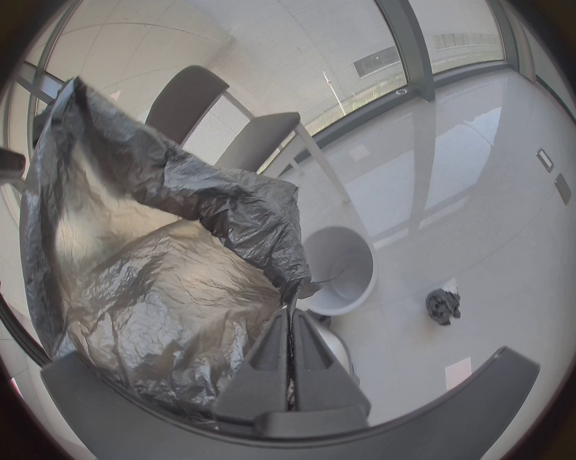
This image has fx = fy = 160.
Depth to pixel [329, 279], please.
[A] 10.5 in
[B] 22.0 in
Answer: B
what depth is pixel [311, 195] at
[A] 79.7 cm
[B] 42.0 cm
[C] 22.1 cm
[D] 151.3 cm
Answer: A
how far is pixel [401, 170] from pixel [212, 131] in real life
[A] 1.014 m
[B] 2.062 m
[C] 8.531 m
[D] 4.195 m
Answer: A
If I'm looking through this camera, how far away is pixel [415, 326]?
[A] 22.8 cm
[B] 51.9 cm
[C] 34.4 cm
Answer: C
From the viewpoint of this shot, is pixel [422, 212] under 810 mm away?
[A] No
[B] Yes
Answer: B
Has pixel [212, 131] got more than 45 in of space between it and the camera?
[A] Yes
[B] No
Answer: B
